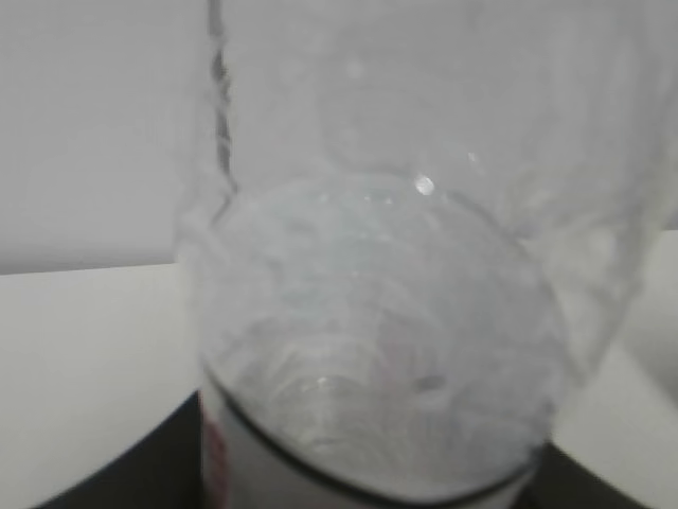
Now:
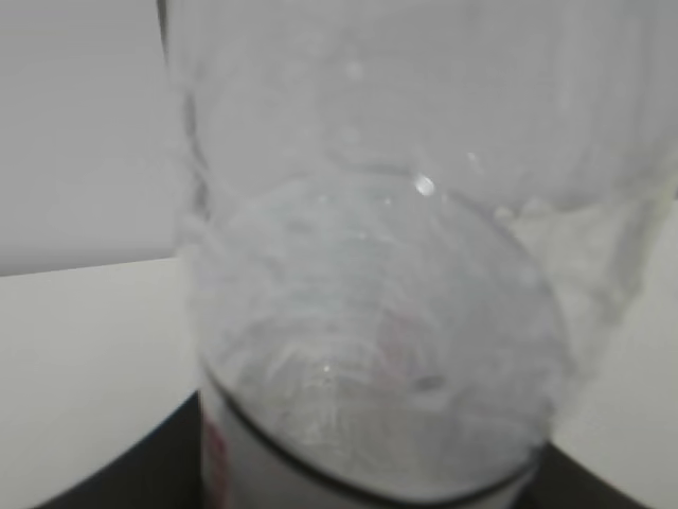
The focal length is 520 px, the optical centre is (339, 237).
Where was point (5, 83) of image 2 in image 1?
[37, 93]
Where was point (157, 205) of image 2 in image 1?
[174, 212]
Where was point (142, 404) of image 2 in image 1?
[153, 407]
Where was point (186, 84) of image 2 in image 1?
[209, 101]
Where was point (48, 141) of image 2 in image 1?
[74, 148]
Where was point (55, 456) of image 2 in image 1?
[71, 453]
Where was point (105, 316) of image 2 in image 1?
[120, 318]
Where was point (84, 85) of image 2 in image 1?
[111, 98]
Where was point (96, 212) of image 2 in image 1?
[116, 216]
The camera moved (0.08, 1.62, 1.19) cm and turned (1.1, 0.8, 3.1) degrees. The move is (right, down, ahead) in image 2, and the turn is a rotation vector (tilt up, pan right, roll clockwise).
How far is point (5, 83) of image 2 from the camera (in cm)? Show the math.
Match in image 1: (37, 93)
Lens distortion: small
Corrected for the turn = (37, 93) rotated by (-1.1, -0.8, -3.1) degrees = (22, 119)
Disparity in y = 119 - 83 = 36 px
Pixels from centre = 119 - 237 = -118 px
Depth = (focal length * move down - pixels from centre * move ahead) / disparity = (520 * 1.62 - (-118) * 1.19) / 36 = (842.4 - (-140.42)) / 36 = 982.82 / 36 = 27.3 cm
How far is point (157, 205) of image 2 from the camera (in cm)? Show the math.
Match in image 1: (174, 212)
Lens distortion: small
Corrected for the turn = (174, 212) rotated by (-1.1, -0.8, -3.1) degrees = (165, 231)
Disparity in y = 231 - 205 = 26 px
Pixels from centre = 231 - 237 = -6 px
Depth = (focal length * move down - pixels from centre * move ahead) / disparity = (520 * 1.62 - (-6) * 1.19) / 26 = (842.4 - (-7.14)) / 26 = 849.54 / 26 = 32.7 cm
